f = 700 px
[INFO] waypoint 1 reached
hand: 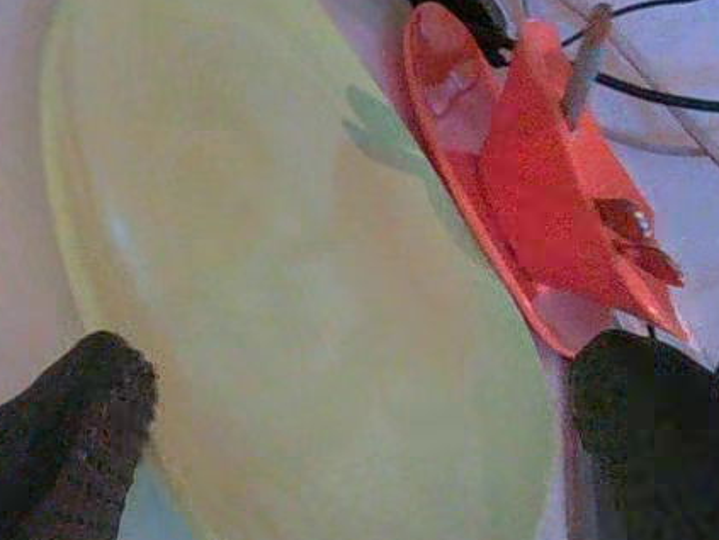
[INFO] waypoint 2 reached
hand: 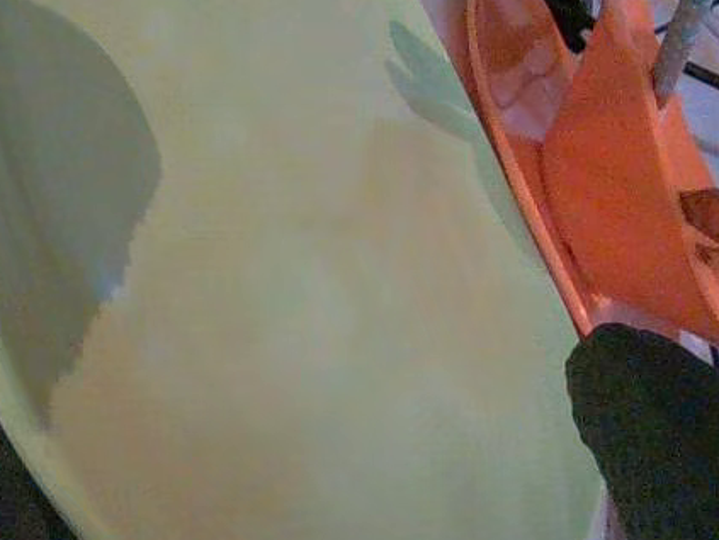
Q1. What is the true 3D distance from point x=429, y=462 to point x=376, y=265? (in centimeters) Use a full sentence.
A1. The straight-line distance between point x=429, y=462 and point x=376, y=265 is 5.1 cm.

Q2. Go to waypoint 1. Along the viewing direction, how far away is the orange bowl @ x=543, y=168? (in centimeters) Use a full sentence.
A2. The photo places the orange bowl @ x=543, y=168 at a depth of 34.1 cm.

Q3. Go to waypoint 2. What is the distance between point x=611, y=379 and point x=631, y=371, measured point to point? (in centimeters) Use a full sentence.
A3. The direct distance between point x=611, y=379 and point x=631, y=371 works out to 0.4 cm.

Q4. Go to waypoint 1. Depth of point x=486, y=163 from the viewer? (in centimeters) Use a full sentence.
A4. The distance between the lens and point x=486, y=163 is 37.7 cm.

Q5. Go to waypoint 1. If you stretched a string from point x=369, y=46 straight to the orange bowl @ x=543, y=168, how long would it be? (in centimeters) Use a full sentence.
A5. Measured in 3D, the distance from point x=369, y=46 to the orange bowl @ x=543, y=168 is 10.4 cm.

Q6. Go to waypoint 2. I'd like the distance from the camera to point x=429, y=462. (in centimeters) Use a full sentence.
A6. Point x=429, y=462 has a depth from the camera of 15.3 cm.

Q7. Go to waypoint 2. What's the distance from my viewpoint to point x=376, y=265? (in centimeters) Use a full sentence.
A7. The z-distance from the camera to point x=376, y=265 is 17.6 cm.

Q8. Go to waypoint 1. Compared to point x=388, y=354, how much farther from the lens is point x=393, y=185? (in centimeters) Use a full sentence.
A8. Seen from the camera, point x=393, y=185 lies further off than point x=388, y=354 by about 6.3 cm.

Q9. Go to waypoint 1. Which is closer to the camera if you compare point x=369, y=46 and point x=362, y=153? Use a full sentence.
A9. Of point x=362, y=153 and point x=369, y=46, the one nearer the lens is point x=362, y=153.

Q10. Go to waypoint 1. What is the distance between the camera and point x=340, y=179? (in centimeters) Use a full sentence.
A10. Relative to the camera, point x=340, y=179 sits at a depth of 25.3 cm.

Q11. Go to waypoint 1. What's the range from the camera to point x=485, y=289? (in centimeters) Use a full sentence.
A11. The camera sees point x=485, y=289 at a depth of 29.9 cm.

